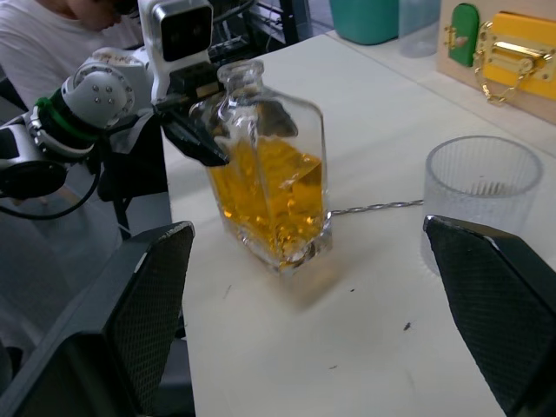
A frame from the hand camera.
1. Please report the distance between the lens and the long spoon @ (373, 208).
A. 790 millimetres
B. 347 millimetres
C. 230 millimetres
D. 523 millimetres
B. 347 millimetres
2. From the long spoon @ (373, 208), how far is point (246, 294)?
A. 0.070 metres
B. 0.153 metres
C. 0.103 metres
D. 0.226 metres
B. 0.153 metres
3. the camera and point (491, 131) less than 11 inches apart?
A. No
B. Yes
A. No
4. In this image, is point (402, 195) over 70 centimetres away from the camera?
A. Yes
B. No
B. No
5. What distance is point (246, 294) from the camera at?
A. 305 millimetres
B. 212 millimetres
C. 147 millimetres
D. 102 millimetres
A. 305 millimetres
